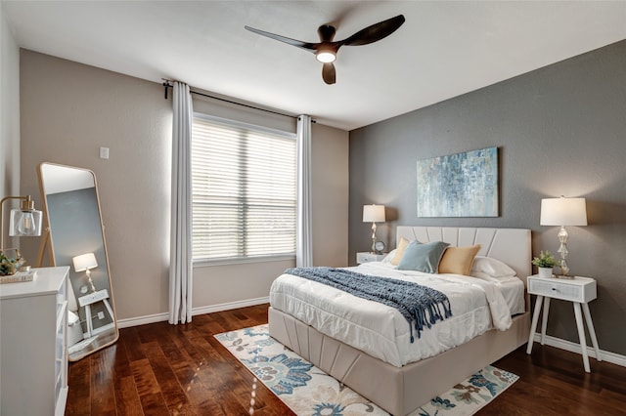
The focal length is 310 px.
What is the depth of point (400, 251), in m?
3.912
